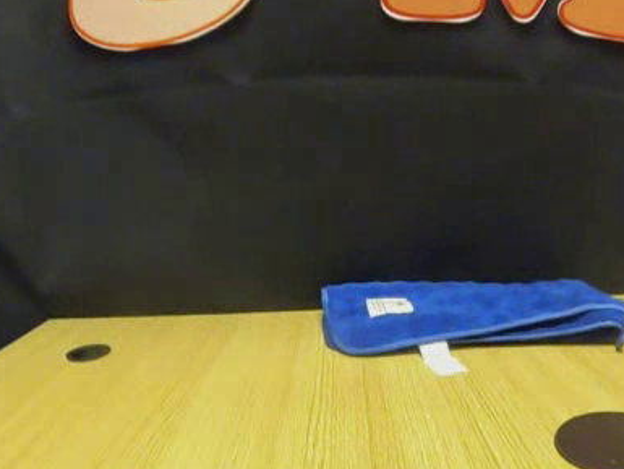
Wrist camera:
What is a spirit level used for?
It is used to check whether a surface is level or upright.

Tell me how far into the scene the tabletop @ column 161, row 437 sits, measured from the camera. [cm]
Approximately 38.1cm.

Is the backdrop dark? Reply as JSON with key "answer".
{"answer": "yes"}

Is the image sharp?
No, it looks rather soft and low in resolution.

Determine whether the spot at column 359, row 206 is positioned at a distance of less than 100cm from the camera. (yes/no)
yes

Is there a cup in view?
No, no cup is visible.

